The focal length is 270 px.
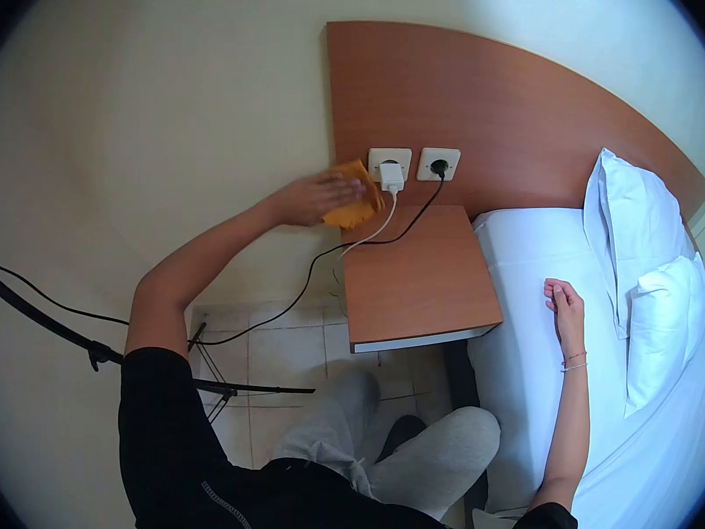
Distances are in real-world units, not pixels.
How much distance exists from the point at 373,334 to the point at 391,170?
29.1 cm

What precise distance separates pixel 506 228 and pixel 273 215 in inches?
19.77

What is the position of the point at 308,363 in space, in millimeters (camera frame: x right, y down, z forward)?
(-157, 354, 917)

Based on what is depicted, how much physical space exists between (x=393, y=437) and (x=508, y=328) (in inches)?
21.83

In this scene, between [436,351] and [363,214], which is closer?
[363,214]

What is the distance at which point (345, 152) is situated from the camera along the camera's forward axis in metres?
0.452

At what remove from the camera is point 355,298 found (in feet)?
1.568

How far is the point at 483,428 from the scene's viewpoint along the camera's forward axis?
1.223 feet

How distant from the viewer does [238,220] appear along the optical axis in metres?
0.436

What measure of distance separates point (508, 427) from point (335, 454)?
36.0cm

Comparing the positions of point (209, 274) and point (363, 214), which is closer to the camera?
point (209, 274)

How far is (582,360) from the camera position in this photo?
13.28 inches

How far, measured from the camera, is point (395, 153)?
465mm

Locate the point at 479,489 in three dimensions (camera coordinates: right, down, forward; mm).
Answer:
(297, 519, 411)

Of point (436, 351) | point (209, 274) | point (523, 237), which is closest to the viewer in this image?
point (209, 274)

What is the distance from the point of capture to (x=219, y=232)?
0.407 metres

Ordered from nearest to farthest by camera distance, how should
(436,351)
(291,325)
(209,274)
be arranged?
(209,274), (436,351), (291,325)

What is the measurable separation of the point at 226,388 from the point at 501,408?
79.7cm

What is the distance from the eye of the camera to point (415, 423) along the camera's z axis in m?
0.762

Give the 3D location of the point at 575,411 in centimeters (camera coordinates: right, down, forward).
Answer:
(40.4, 26.2, 30.7)

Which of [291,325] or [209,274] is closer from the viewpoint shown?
[209,274]

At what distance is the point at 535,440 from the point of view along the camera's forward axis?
32.2cm

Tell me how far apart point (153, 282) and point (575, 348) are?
68.8cm
